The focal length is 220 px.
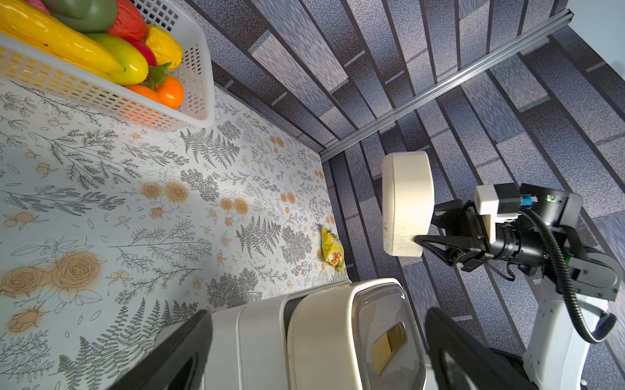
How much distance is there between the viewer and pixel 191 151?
1.537 feet

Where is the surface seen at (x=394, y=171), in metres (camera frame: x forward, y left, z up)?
(0.348, -0.125, 0.033)

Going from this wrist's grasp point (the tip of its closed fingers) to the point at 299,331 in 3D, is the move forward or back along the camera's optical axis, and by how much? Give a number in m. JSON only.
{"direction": "forward", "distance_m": 0.092}

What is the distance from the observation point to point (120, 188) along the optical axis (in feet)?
1.108

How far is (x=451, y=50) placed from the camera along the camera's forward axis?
75.6 cm

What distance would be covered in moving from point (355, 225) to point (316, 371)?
31.79 inches

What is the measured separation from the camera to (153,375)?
64 millimetres

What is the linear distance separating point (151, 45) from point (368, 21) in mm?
525

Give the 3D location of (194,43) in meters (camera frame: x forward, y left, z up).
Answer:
(0.461, 0.254, 0.297)

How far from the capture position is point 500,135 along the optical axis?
29.14 inches

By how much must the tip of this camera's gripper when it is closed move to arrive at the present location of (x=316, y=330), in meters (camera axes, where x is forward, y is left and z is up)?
(0.084, -0.001, -0.054)

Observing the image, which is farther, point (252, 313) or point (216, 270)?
point (216, 270)

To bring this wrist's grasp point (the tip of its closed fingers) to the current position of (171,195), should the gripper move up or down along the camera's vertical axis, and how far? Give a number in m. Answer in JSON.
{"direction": "up", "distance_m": 0.048}

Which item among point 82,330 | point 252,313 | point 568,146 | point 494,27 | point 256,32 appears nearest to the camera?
point 252,313

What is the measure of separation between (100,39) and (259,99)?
45.7 cm

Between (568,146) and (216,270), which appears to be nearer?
(216,270)

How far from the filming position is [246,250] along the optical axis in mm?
495

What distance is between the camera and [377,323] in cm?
21.0

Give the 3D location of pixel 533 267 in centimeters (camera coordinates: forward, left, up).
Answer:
(34.8, -34.5, -11.0)

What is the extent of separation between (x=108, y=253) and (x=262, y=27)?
55.2 centimetres

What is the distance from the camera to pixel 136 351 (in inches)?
11.36

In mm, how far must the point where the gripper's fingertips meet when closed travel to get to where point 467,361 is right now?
54

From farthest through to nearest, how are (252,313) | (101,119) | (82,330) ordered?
(101,119), (82,330), (252,313)

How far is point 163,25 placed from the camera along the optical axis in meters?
0.448

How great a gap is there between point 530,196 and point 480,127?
56.2cm

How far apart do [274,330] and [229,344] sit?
0.065 meters

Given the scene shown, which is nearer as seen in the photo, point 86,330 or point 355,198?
point 86,330
